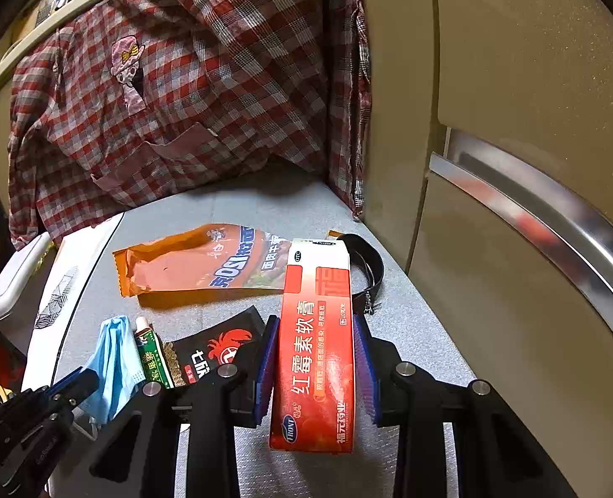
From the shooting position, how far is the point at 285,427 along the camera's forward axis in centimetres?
8.4

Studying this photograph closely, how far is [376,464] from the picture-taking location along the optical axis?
11.0cm

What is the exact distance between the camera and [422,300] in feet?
0.662

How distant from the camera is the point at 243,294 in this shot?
0.228 meters

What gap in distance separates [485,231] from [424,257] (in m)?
0.074

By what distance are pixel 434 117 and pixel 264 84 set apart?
0.175m

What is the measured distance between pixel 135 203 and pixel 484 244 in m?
0.526

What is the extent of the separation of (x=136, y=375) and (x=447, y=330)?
9.85 inches

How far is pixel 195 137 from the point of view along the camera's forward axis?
32.1 cm

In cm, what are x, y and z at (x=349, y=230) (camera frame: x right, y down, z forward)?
(4.8, -2.1, 28.8)

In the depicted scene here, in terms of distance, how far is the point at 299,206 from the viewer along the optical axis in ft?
1.109

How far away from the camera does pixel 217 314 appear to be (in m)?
0.212

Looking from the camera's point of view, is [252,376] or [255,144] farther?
[255,144]

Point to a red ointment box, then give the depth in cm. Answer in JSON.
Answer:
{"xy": [316, 350], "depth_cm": 10.8}

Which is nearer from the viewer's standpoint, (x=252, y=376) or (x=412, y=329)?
(x=252, y=376)

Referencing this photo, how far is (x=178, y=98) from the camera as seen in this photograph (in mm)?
268

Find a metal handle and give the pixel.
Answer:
(546, 220)

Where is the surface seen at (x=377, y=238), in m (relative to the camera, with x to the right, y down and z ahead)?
(0.079, -0.012, 0.278)

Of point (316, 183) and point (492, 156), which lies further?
point (316, 183)
